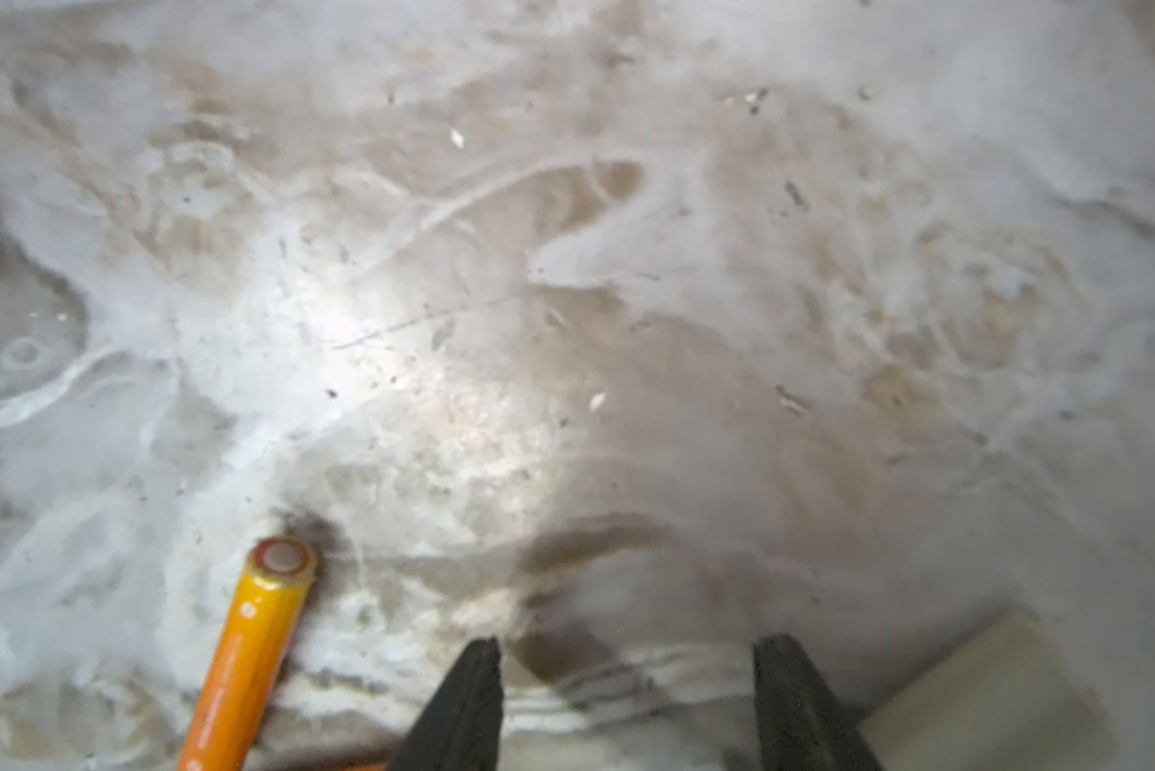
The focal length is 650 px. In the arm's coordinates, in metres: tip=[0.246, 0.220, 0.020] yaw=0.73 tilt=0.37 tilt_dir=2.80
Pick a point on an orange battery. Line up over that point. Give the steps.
Orange battery: at (277, 566)
Where the gripper would land: (629, 648)
Offset right in the image ≈ -0.053 m
Offset up in the image ≈ 0.013 m
Image right, in the arm's axes = (cos(yaw), sin(yaw)) = (cos(0.73), sin(0.73)) = (0.745, 0.667)
Image up, in the arm's axes = (-sin(yaw), cos(yaw)) = (-0.667, 0.745)
Move = offset right * image right + offset up * image up = -0.053 * (0.745, 0.667) + 0.013 * (-0.667, 0.745) = (-0.048, -0.026) m
Target = tip + move = (0.246, 0.220) + (-0.048, -0.026) = (0.198, 0.194) m
Distance to move = sqrt((-0.048)^2 + (-0.026)^2) = 0.055 m
Lined up before the move (within 0.02 m)? 0.055 >= 0.02, so no
